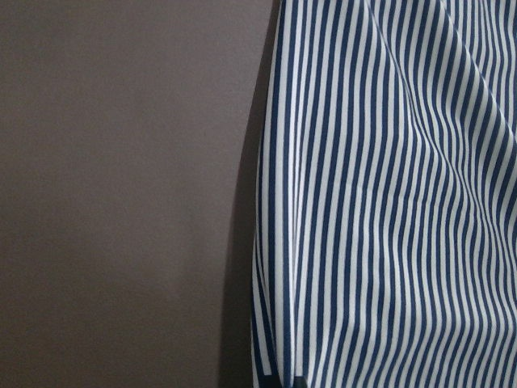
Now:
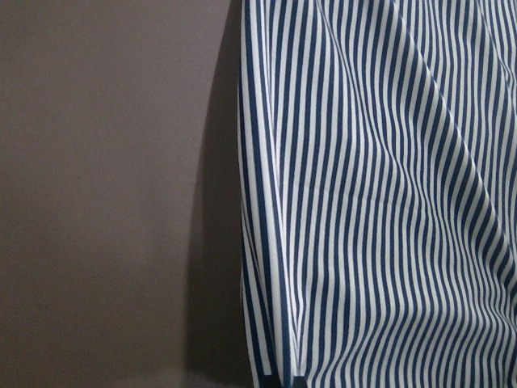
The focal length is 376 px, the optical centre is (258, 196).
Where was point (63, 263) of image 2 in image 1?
[99, 271]
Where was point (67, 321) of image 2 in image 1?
[103, 332]
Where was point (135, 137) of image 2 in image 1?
[170, 139]
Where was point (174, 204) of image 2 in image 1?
[210, 208]
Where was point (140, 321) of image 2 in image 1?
[178, 332]
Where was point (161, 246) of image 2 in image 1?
[198, 253]
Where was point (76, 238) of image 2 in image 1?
[111, 244]
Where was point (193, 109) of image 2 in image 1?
[229, 109]
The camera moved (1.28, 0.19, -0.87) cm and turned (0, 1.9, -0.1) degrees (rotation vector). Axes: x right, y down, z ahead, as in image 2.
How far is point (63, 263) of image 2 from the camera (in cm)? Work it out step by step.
In image 1: (99, 271)
Lens distortion: small
Without the rotation = (99, 271) rotated by (0, -1.9, 0.1) degrees = (84, 272)
Disparity in x = 84 - 63 = 21 px
Pixels from centre = 84 - 258 = -174 px
Depth = (focal length · move right - pixels from centre · move ahead) / disparity = (376 · 1.28 - (-174) · (-0.87)) / 21 = (481.28 - 151.38) / 21 = 329.9 / 21 = 15.7 cm
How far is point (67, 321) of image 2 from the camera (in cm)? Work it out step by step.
In image 1: (103, 332)
Lens distortion: small
Without the rotation = (103, 332) rotated by (0, -1.9, 0.1) degrees = (88, 334)
Disparity in x = 88 - 67 = 21 px
Pixels from centre = 88 - 258 = -170 px
Depth = (focal length · move right - pixels from centre · move ahead) / disparity = (376 · 1.28 - (-170) · (-0.87)) / 21 = (481.28 - 147.9) / 21 = 333.38 / 21 = 15.9 cm
